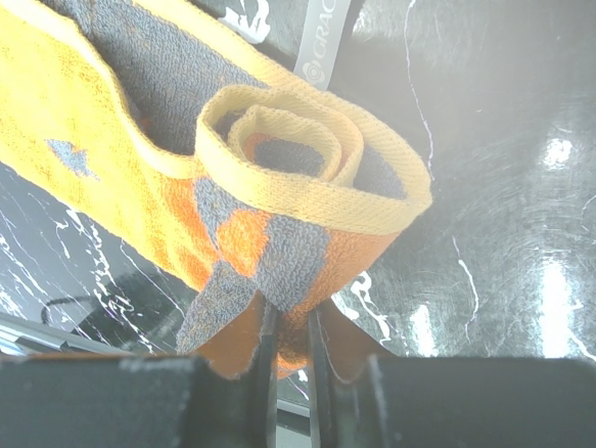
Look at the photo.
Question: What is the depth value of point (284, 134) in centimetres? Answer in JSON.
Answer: {"estimate_cm": 11.3}

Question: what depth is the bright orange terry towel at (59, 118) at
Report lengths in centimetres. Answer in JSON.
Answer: {"estimate_cm": 18.5}

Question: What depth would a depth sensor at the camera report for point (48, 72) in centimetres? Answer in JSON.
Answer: {"estimate_cm": 17.1}

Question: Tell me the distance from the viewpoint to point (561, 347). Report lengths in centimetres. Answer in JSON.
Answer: {"estimate_cm": 14.1}

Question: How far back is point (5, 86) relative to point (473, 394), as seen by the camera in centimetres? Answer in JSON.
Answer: {"estimate_cm": 15.8}

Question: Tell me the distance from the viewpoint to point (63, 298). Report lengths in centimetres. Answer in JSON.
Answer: {"estimate_cm": 36.7}

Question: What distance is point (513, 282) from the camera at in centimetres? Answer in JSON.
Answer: {"estimate_cm": 13.4}

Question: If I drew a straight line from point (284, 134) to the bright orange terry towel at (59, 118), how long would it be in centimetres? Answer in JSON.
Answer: {"estimate_cm": 13.1}

